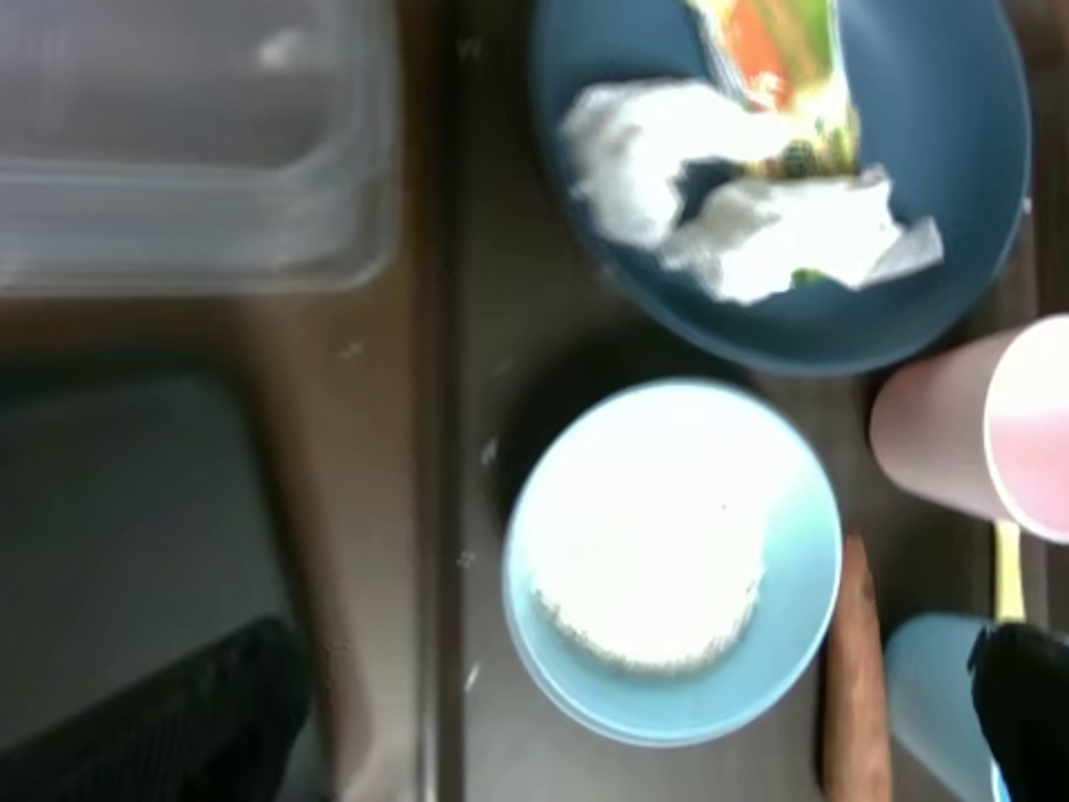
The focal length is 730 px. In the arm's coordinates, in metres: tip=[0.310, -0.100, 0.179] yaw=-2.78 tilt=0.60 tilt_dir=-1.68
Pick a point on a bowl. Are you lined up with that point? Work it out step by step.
Bowl: pixel (682, 433)
Spot straight below the gripper: (504, 538)
Offset right in the image ≈ 0.066 m
Offset up in the image ≈ 0.035 m
Image right, in the arm's axes = (cos(yaw), sin(yaw)) = (cos(-2.78), sin(-2.78)) = (-0.935, -0.354)
Image up, in the arm's axes = (-sin(yaw), cos(yaw)) = (0.354, -0.935)
Move = offset right × image right + offset up × image up = 0.066 × (-0.935, -0.354) + 0.035 × (0.354, -0.935) = (-0.049, -0.056) m
Goal = tip + move = (0.310, -0.100) + (-0.049, -0.056) = (0.261, -0.156) m
Distance to move = √((-0.049)² + (-0.056)²) = 0.074 m
Lined up (within 0.02 m)? 0.074 ≥ 0.02, so no
